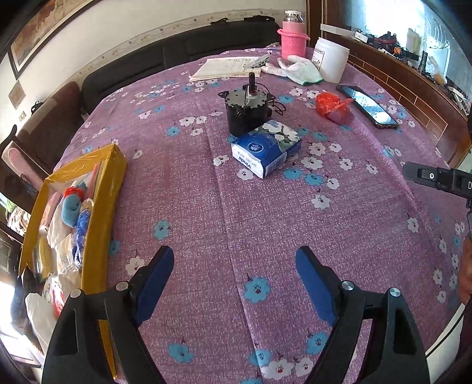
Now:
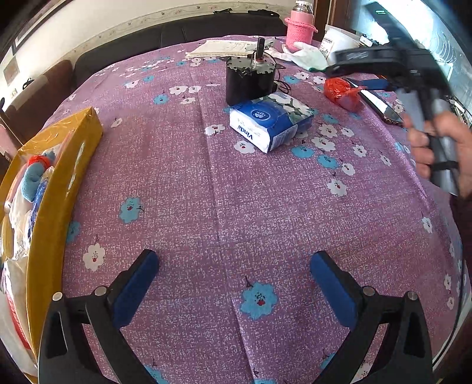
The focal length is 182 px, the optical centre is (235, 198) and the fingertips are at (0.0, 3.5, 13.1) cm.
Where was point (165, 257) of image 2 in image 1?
[190, 262]
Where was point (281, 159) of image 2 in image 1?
[274, 182]
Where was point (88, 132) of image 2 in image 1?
[116, 166]
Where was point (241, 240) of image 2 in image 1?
[244, 247]
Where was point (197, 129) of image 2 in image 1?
[207, 161]
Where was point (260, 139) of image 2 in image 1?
[256, 169]
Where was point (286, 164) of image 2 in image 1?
[278, 186]
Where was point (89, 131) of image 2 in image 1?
[116, 165]
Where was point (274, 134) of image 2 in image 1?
[266, 164]
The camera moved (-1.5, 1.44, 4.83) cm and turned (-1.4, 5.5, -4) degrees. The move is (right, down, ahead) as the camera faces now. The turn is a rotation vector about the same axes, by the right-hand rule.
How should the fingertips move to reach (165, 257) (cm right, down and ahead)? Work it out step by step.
Match in image 1: (190, 262)
Lens distortion: small
Corrected for the turn = (190, 262) rotated by (1.4, -5.5, 4) degrees = (167, 255)
Parallax in x = 167 - 165 = 2 px, too small to triangulate
Depth by eye ≈ 11.2 cm
Right of the camera ≈ -4.7 cm
Down from the camera ≈ 3.9 cm
From the fingertips = (right, down, depth) - fingertips = (-4.7, 3.9, 11.2) - (0.0, 3.5, 13.1) = (-4.7, 0.4, -1.9) cm
If I closed now, would that point be between the fingertips? maybe
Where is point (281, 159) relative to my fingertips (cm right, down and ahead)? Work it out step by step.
Match in image 1: (274, 182)
Lens distortion: small
Corrected for the turn = (274, 182) rotated by (1.4, -5.5, 4) degrees = (257, 180)
Parallax in x = 257 - 281 = -24 px
Pixels from centre = 257 - 235 = 22 px
Depth = (focal length * move right - pixels from centre * move ahead) / parallax = (182 * (-1.5) - 22 * 4.83) / (-24) = (-273 - 106.26) / (-24) = -379.26 / (-24) = 15.8 cm
Right of the camera ≈ 4.2 cm
Down from the camera ≈ -3.5 cm
From the fingertips = (right, down, depth) - fingertips = (4.2, -3.5, 15.8) - (0.0, 3.5, 13.1) = (4.2, -7.0, 2.7) cm
If I closed now, would that point be between the fingertips? no
